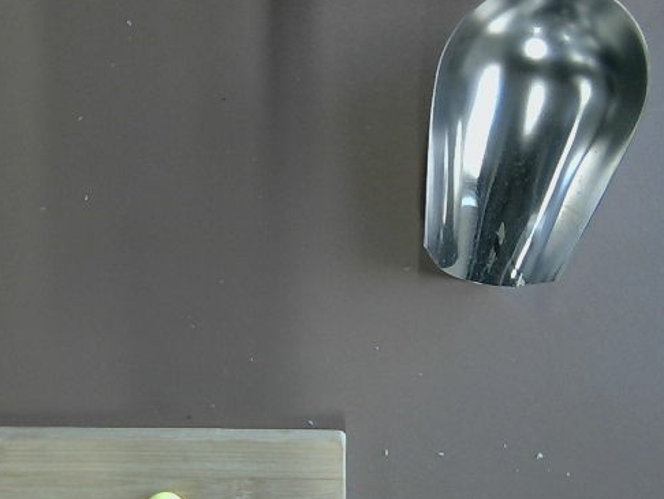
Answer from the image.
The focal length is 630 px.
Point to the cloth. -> can't see any cloth
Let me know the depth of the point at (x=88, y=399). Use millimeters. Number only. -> 341
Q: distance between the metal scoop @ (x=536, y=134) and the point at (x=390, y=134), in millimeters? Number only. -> 74
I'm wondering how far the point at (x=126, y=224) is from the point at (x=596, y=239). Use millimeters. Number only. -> 250
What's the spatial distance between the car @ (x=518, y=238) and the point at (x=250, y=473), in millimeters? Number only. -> not in the image
